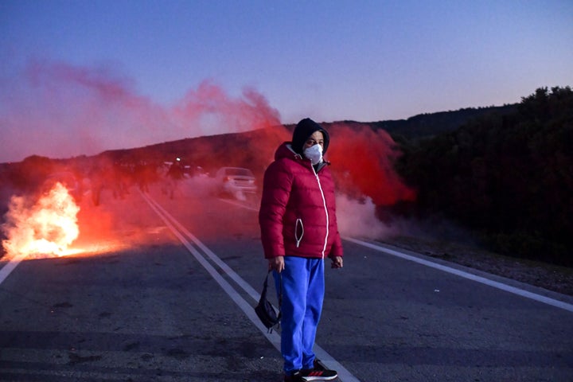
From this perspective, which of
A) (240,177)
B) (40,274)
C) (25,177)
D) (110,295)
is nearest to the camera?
(110,295)

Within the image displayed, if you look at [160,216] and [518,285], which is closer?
[518,285]

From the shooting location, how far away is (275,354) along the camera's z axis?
4.41m

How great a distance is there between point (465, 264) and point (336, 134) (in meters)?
11.3

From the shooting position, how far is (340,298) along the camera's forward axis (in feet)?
20.4

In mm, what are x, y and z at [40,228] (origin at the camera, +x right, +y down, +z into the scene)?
(-5654, 871, 11391)

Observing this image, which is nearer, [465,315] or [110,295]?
[465,315]

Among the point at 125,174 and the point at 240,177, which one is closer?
the point at 240,177

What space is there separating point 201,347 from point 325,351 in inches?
45.1

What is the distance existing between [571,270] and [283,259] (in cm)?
622

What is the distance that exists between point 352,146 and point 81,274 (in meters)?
12.7

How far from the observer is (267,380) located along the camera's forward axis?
3859mm

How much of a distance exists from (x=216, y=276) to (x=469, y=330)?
13.0 ft

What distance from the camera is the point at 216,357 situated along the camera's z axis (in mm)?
4344

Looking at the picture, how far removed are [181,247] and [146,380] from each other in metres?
6.61

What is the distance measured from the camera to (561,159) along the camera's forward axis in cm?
1484

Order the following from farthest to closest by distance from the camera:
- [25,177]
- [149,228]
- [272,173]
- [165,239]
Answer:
[25,177], [149,228], [165,239], [272,173]

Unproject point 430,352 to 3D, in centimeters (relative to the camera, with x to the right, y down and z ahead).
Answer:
(128, 143, 438)

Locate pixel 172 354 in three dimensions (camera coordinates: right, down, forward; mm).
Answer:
(-1026, 1470, 4445)

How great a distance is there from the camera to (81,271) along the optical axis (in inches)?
317

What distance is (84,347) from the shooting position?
4.64 m

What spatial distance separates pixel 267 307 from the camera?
3.94 meters

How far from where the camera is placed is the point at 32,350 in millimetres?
4578
